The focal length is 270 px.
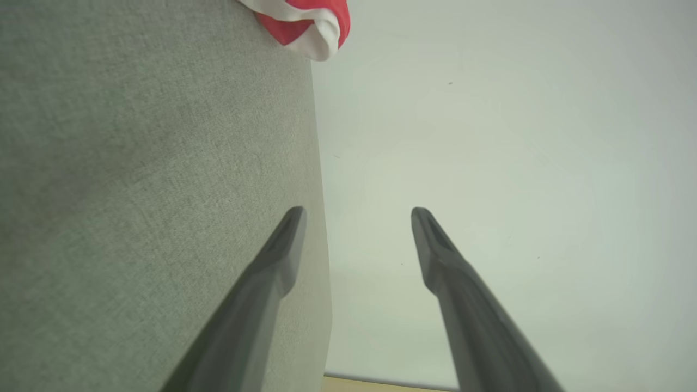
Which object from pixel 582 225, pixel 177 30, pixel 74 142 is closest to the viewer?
pixel 74 142

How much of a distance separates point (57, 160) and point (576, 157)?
2.639ft

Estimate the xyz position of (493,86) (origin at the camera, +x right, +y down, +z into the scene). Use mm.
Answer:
(295, -205, 537)

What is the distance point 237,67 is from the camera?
0.18 metres

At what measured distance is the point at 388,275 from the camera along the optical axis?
90.0 centimetres

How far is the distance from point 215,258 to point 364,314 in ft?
3.28

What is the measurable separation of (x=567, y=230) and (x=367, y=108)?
2.073 feet

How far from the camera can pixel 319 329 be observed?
550 mm

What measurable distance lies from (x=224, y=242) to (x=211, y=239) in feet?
0.04

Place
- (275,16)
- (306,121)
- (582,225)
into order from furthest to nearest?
(582,225) > (306,121) > (275,16)

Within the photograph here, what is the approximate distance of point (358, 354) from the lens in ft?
4.05

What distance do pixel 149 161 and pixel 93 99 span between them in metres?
0.03

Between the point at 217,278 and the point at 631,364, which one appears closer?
the point at 217,278

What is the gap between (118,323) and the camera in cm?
11.6

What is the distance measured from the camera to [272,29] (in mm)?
194

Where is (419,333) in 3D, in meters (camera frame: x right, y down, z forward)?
(0.291, 0.600, 1.084)

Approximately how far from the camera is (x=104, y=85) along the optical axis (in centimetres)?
10.0

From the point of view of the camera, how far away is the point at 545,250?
0.75 m

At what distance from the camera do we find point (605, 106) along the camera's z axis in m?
0.53

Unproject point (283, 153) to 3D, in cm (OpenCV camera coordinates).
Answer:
(-6.2, -3.3, 25.8)

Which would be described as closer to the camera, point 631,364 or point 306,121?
point 306,121

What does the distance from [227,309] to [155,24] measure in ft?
0.43

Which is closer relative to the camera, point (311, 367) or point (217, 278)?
point (217, 278)
